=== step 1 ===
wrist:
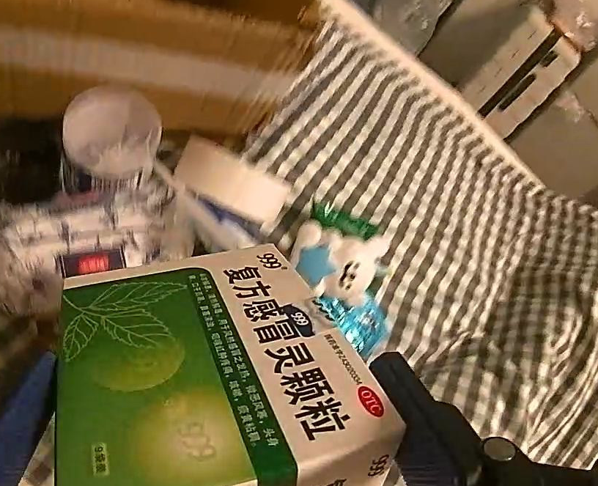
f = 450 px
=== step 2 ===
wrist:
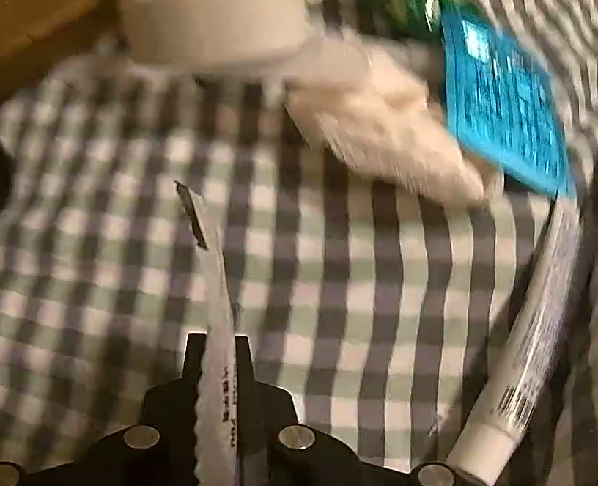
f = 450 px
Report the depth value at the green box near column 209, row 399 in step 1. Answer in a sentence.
The range from the camera to the green box near column 209, row 399 in step 1 is 3.9 inches.
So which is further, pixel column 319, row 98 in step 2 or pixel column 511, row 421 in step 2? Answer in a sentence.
Comparing how far pixel column 319, row 98 in step 2 and pixel column 511, row 421 in step 2 are from the camera, the farther is pixel column 319, row 98 in step 2.
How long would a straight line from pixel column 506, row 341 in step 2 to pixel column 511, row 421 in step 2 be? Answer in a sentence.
distance from pixel column 506, row 341 in step 2 to pixel column 511, row 421 in step 2 is roughly 1.3 inches
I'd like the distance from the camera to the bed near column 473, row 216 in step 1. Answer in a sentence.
The range from the camera to the bed near column 473, row 216 in step 1 is 19.3 inches.
